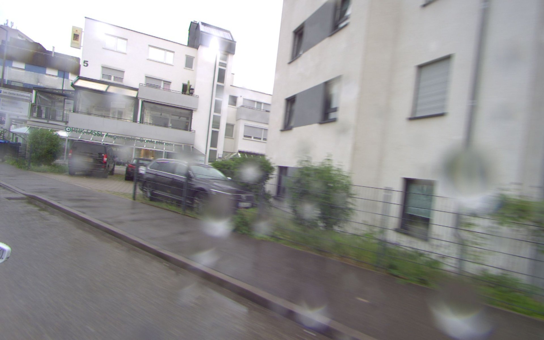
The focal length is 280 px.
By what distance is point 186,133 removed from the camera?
27.7 m

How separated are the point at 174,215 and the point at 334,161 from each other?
4788 mm

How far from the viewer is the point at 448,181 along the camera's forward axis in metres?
6.23

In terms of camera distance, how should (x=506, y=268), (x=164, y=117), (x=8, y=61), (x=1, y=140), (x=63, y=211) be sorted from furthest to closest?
1. (x=8, y=61)
2. (x=164, y=117)
3. (x=1, y=140)
4. (x=63, y=211)
5. (x=506, y=268)

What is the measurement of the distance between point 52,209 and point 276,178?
780cm

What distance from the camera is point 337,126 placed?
851 centimetres

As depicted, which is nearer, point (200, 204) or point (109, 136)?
point (200, 204)

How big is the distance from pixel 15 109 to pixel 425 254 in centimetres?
2411

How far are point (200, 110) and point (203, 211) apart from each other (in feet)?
75.5

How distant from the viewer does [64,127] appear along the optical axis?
24.1 m

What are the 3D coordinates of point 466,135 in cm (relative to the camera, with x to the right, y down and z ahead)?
(411, -87, 596)

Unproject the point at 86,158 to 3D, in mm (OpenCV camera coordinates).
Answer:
(-10329, -1016, 15498)

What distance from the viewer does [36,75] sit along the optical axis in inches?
1699

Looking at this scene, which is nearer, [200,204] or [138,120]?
[200,204]

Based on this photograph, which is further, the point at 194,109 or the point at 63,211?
the point at 194,109

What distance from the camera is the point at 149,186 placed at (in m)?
9.48

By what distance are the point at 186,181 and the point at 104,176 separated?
39.0 ft

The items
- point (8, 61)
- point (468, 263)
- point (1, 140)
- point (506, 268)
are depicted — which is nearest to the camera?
point (506, 268)

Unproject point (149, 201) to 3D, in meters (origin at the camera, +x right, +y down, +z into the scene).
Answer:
(-4.07, 0.76, 9.20)

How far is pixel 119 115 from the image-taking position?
25.5 m

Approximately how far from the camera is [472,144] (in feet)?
19.1

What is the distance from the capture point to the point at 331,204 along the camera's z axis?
605cm

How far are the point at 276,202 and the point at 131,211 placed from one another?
245 inches
